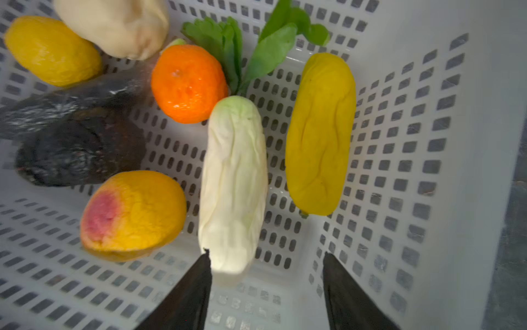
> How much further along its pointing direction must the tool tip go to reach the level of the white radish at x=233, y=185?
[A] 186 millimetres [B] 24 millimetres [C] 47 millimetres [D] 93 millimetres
[C] 47 millimetres
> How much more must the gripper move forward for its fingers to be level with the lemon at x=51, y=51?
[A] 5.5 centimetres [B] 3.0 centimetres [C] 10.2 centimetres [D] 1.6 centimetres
[C] 10.2 centimetres
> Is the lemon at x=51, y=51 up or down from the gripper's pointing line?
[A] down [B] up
[B] up
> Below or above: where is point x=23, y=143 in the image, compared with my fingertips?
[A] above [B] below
[A] above
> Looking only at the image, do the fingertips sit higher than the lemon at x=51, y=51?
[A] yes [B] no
[B] no
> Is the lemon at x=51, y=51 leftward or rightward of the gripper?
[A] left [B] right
[A] left
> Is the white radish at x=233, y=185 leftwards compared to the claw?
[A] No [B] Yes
[B] Yes
